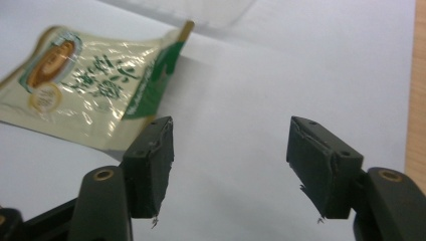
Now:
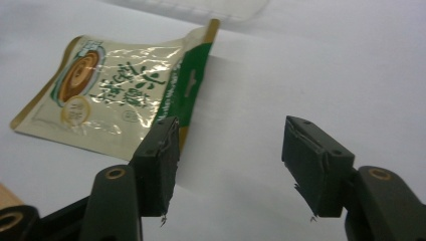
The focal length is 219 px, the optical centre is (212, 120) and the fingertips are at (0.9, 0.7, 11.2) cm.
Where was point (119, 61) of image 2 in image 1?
[95, 54]
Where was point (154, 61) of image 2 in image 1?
[130, 57]
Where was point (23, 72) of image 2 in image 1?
out of view
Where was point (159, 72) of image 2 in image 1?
[134, 68]
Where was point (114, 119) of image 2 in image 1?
[85, 109]
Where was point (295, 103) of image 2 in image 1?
[260, 106]
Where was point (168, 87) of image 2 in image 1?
[142, 82]
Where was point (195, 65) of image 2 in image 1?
[167, 63]
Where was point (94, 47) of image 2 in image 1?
[72, 38]
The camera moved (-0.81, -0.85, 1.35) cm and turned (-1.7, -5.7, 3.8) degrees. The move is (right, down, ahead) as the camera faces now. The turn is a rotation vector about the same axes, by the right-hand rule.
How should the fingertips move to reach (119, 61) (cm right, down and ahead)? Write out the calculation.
In image 1: (95, 54)
Lens distortion: small
Corrected for the turn = (95, 54) rotated by (1.7, 5.7, -3.8) degrees = (117, 57)
Parallax in y = 57 - 61 = -4 px, too small to triangulate
Depth ≈ 20.8 cm
Right of the camera = (x - centre x) * depth / focal length = (119 - 212) * 20.8 / 219 = -8.8 cm
Down from the camera = (y - centre y) * depth / focal length = (61 - 120) * 20.8 / 219 = -5.6 cm
From the fingertips = (right, down, depth) - fingertips = (-8.8, -5.6, 20.8) - (0.9, 0.7, 11.2) = (-9.7, -6.3, 9.6) cm
Between the fingers? no
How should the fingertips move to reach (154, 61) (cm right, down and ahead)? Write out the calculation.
In image 1: (130, 57)
Lens distortion: small
Corrected for the turn = (130, 57) rotated by (1.7, 5.7, -3.8) degrees = (149, 57)
Parallax in x = 149 - 154 = -5 px, too small to triangulate
Depth ≈ 21.4 cm
Right of the camera = (x - centre x) * depth / focal length = (154 - 212) * 21.4 / 219 = -5.7 cm
Down from the camera = (y - centre y) * depth / focal length = (61 - 120) * 21.4 / 219 = -5.8 cm
From the fingertips = (right, down, depth) - fingertips = (-5.7, -5.8, 21.4) - (0.9, 0.7, 11.2) = (-6.6, -6.5, 10.2) cm
Between the fingers? no
